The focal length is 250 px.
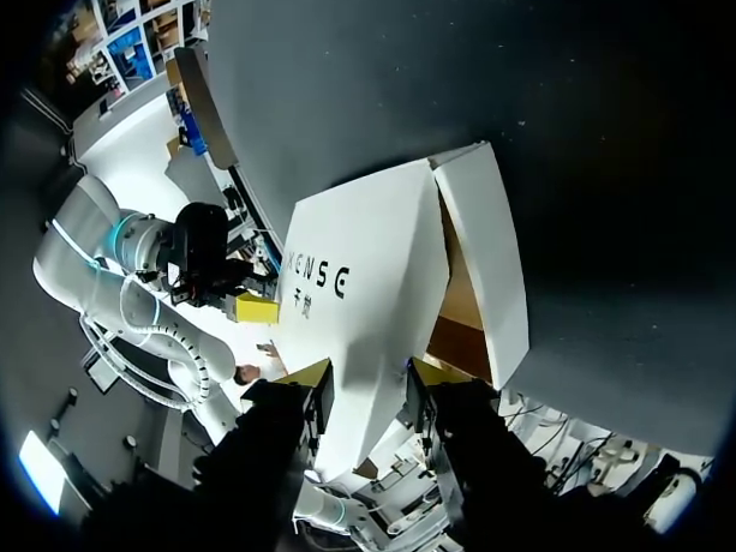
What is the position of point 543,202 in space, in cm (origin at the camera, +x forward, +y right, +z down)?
(9.0, 7.8, -3.3)

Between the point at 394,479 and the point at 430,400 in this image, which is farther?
the point at 394,479

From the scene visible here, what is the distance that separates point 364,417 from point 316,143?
0.772 feet

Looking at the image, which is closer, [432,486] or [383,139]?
[383,139]

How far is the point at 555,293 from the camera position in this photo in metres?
0.11

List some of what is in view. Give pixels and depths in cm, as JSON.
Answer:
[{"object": "white box", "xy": [370, 273], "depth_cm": 12.2}]

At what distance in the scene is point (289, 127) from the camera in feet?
0.81

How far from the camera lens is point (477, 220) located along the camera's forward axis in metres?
0.10

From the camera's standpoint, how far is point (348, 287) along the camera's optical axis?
135 millimetres

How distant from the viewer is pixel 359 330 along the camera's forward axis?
122 millimetres

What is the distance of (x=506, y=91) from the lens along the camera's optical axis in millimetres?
72

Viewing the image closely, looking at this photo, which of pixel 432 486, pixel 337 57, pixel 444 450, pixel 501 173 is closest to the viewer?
pixel 444 450

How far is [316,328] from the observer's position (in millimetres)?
163

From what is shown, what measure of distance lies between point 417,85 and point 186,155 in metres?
3.24

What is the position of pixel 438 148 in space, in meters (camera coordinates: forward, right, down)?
(0.122, 0.038, -0.070)

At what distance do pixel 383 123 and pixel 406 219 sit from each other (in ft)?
0.27

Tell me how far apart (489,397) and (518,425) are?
988 mm

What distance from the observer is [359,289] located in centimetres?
12.7
